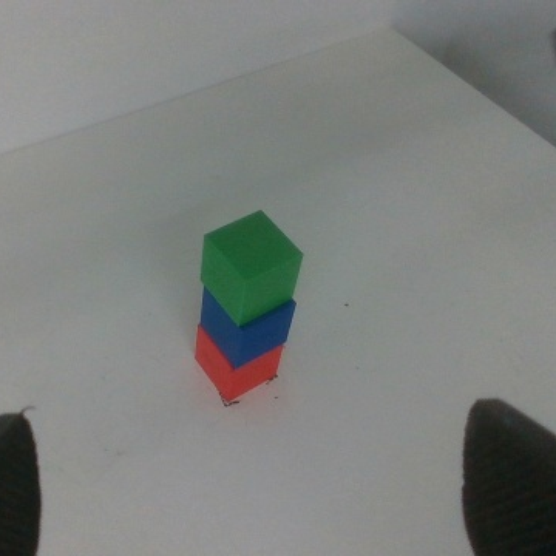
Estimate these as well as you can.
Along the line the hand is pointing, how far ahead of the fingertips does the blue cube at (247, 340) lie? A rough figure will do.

Roughly 36 cm

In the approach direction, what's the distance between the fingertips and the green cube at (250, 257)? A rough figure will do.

Roughly 34 cm

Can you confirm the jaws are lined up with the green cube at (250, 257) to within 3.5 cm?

No

